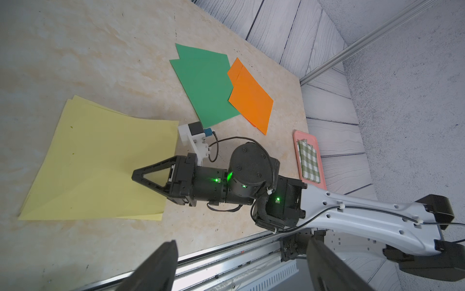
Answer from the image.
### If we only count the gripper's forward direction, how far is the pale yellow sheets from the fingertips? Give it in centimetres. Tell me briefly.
About 18.5 centimetres, forward only.

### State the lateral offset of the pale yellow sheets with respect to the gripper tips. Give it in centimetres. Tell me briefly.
Estimate: 24.9 centimetres left.

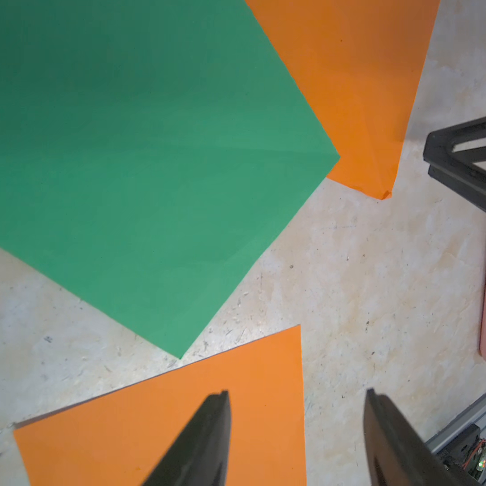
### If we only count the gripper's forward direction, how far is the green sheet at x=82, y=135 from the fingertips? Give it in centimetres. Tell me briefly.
About 10.0 centimetres, forward only.

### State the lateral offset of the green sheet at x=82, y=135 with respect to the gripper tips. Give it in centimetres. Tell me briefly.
Estimate: 10.8 centimetres left.

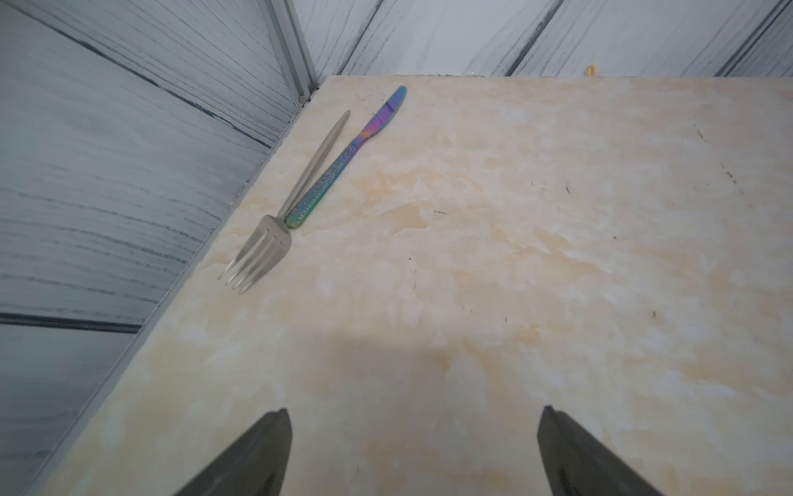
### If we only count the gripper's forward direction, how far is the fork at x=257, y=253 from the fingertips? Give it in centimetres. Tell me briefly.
About 11.3 centimetres, forward only.

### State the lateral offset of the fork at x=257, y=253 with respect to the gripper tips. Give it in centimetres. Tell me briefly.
Estimate: 10.3 centimetres left.

